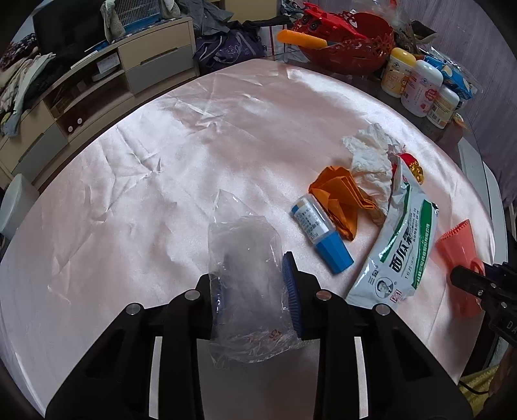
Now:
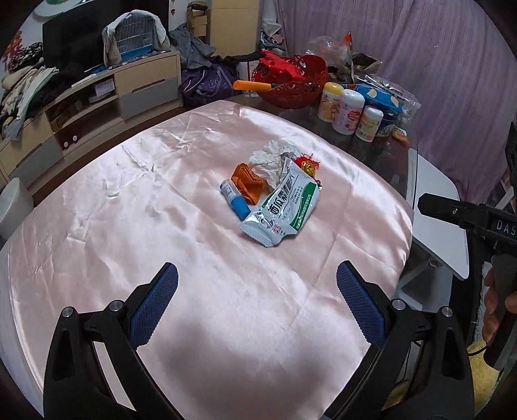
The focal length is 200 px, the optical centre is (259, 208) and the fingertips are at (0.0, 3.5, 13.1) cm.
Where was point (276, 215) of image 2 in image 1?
[398, 274]
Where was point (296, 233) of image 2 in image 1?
[414, 293]
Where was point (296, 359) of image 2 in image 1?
out of view
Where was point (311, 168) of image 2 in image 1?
[420, 175]
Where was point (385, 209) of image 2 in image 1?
[480, 233]
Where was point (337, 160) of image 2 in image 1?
[434, 160]
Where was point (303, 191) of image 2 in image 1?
[420, 217]
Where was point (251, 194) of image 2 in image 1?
[350, 224]
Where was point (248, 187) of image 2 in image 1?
[347, 214]
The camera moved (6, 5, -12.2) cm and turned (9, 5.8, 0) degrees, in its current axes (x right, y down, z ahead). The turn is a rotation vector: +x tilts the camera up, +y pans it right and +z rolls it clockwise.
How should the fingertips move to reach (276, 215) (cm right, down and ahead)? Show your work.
Same point in image 1: (398, 274)
Lens distortion: too large to triangulate
Depth ≈ 22.2 cm
Right of the camera = (x - centre x) · depth / focal length = (276 - 259) · 22.2 / 200 = 1.9 cm
Down from the camera = (y - centre y) · depth / focal length = (215 - 208) · 22.2 / 200 = 0.8 cm
Offset = (right, down, depth) - fingertips = (1.9, 0.8, 22.2) - (0.0, 3.5, 13.1) = (1.9, -2.7, 9.1) cm
Is that point where the fingertips would close? no
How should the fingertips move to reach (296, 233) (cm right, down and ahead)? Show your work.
Same point in image 1: (414, 293)
Lens distortion: too large to triangulate
Depth ≈ 22.5 cm
Right of the camera ≈ 4.3 cm
Down from the camera ≈ 2.9 cm
Offset = (right, down, depth) - fingertips = (4.3, 2.9, 22.5) - (0.0, 3.5, 13.1) = (4.3, -0.6, 9.4) cm
Is that point where the fingertips would close? no
